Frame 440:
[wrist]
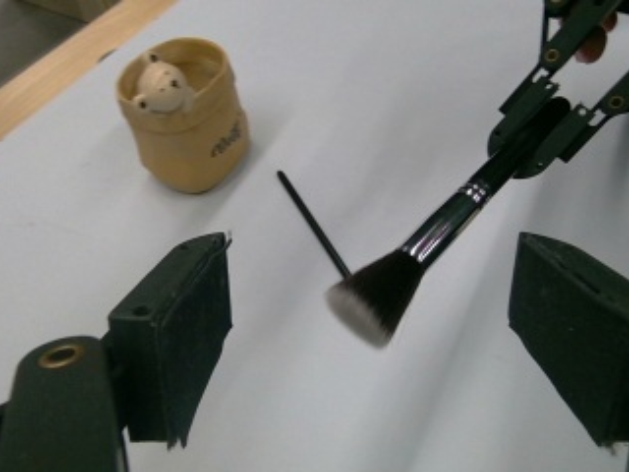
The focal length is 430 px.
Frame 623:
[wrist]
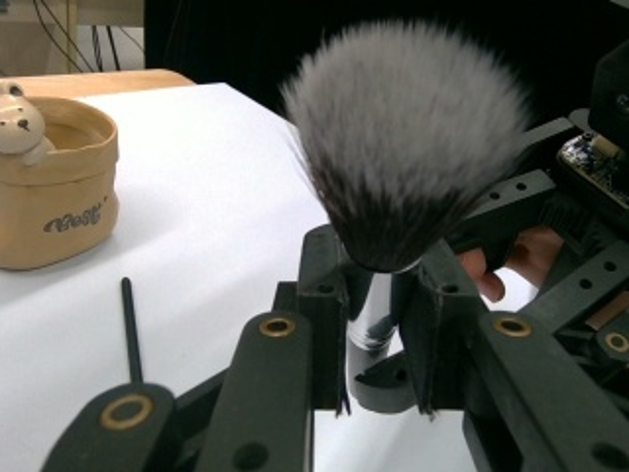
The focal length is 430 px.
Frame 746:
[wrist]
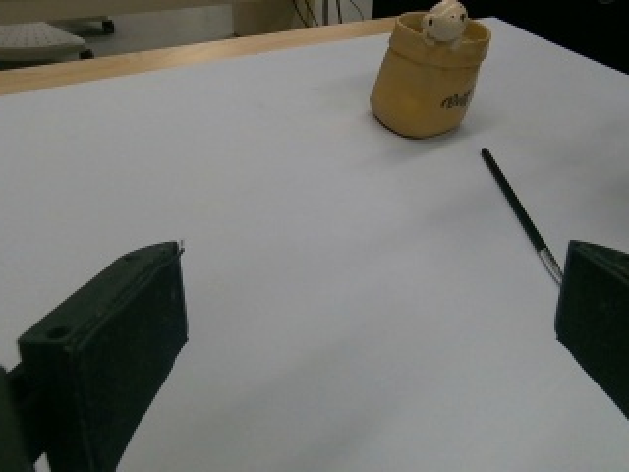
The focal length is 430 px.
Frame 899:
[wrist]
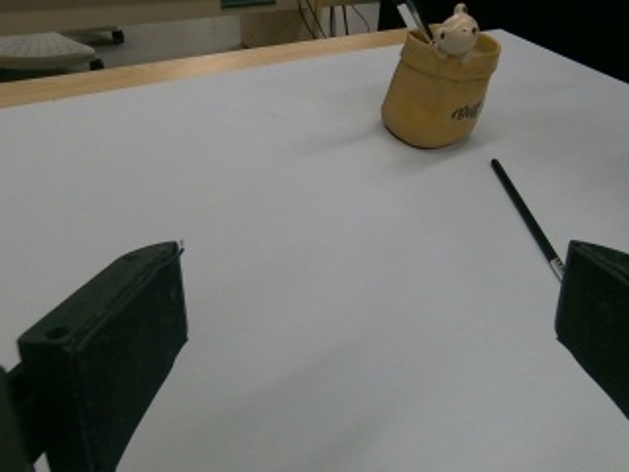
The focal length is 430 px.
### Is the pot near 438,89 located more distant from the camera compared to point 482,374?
yes

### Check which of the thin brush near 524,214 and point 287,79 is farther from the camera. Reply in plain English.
Point 287,79, it's more distant.

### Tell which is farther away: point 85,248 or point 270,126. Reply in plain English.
point 270,126

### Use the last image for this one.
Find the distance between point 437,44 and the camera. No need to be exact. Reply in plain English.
Estimated at 30 cm.

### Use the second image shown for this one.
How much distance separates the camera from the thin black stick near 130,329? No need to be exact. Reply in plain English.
24 cm or so.

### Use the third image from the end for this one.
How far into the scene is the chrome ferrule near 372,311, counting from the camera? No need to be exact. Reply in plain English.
Its depth is about 9 cm.

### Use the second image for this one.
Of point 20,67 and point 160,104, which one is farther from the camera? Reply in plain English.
It's point 20,67.

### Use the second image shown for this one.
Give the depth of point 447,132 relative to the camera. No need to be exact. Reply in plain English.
7 cm or so.

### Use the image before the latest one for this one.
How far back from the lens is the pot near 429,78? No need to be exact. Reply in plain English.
The depth is 31 cm.

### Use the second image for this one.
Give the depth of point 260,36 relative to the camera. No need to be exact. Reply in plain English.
Maybe 115 cm.

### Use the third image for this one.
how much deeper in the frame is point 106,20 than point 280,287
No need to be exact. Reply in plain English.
About 173 cm further away.

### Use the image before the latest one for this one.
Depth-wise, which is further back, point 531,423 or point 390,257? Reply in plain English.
My answer is point 390,257.

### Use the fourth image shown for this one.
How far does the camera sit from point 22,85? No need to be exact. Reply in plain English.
Depth: 41 cm.

